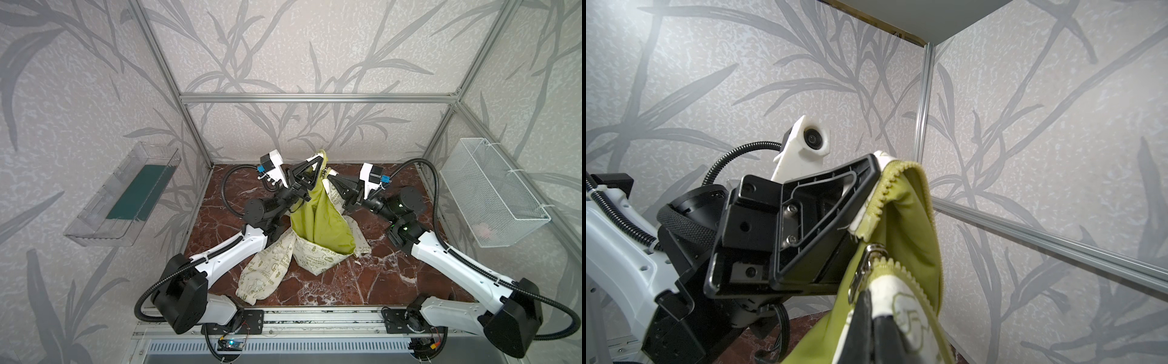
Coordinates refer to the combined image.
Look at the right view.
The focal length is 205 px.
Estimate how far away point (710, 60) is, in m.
0.535
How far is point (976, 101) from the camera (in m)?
0.635
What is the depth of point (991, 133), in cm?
58.8
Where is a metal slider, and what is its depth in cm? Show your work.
Position in the image: (862, 271)
Endpoints: (848, 293), (882, 245)
Span in the image = √((882 - 848)² + (293 - 245)²) = 59 px
Real span ≈ 3.0 cm
Depth = focal length × real span / span in the image = 205 × 3.0 / 59 = 10.4 cm
